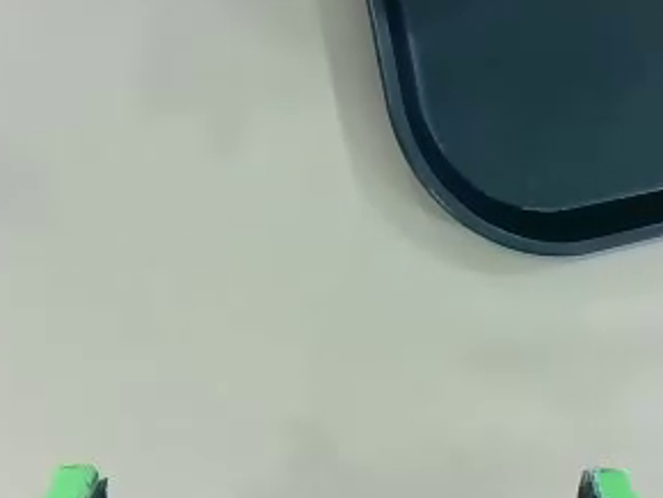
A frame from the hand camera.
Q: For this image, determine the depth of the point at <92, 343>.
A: Approximately 0.258 meters.
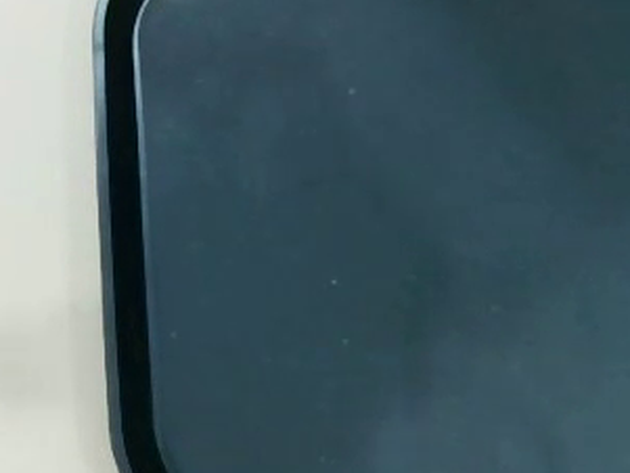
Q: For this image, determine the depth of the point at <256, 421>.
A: Approximately 0.260 meters.
